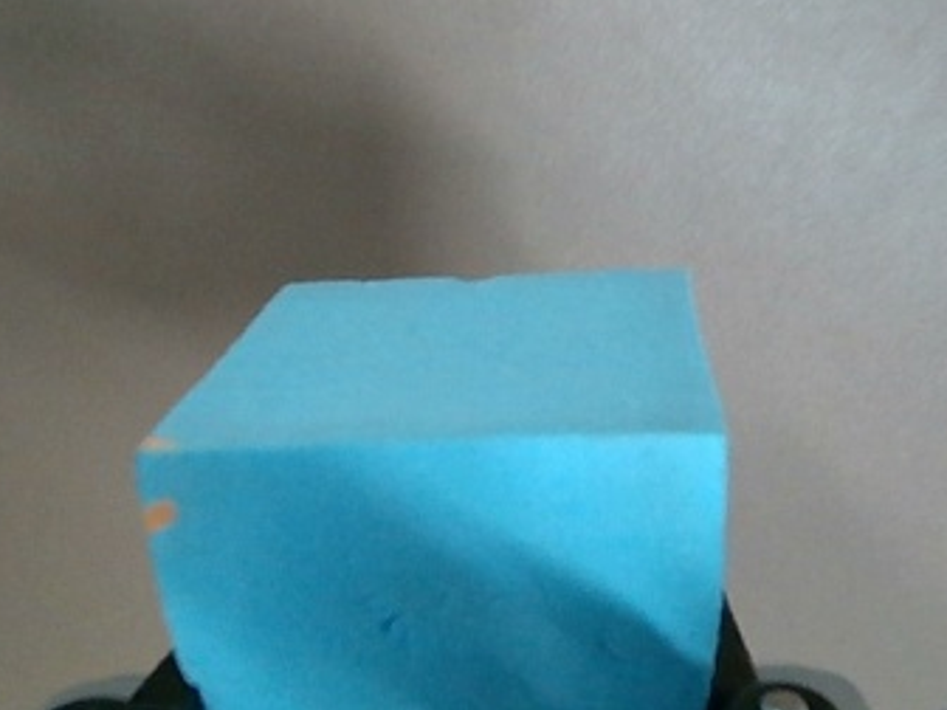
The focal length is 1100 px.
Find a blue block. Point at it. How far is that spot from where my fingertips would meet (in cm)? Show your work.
Where the fingertips would meet: at (475, 598), depth: about 16.4 cm
Blue block: at (432, 500), depth: about 11.2 cm
Forward = object depth - fingertip depth = 11.2 - 16.4 = -5.2 cm
Right of the fingertips: about -0.1 cm
Down from the fingertips: about -2.9 cm
Distance = sqrt(forward^2 + right^2 + down^2) = sqrt((-5.2)^2 + (-0.1)^2 + (-2.9)^2) = 6.0 cm
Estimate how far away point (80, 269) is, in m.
0.265
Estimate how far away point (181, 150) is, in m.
0.261
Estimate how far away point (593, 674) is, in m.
0.118
